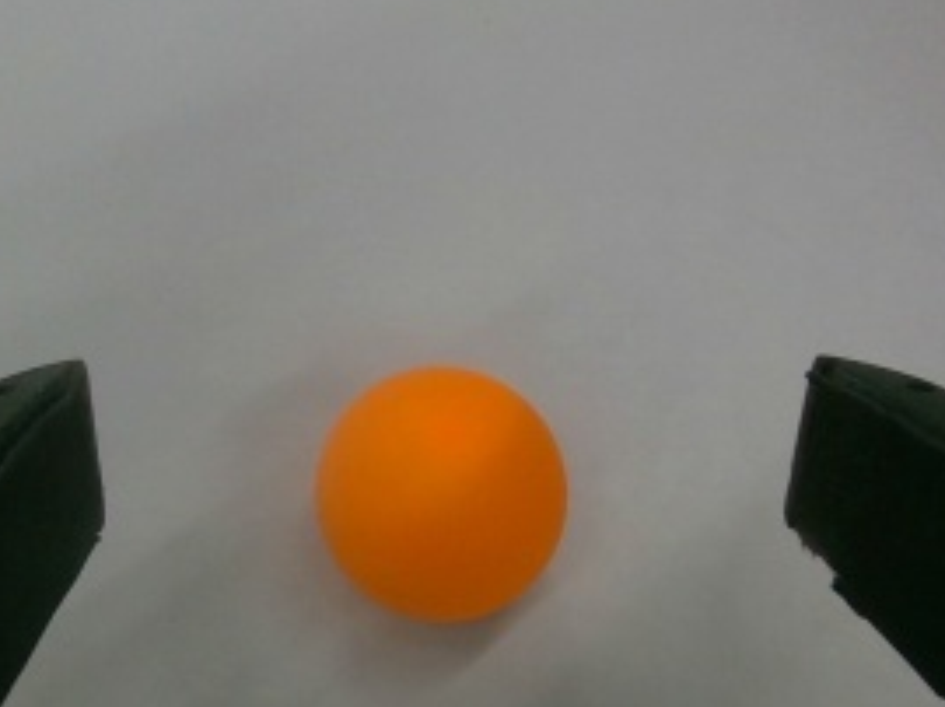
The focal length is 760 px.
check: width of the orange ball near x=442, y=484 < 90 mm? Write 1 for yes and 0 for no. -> 1
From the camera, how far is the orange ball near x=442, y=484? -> approx. 10.9 cm
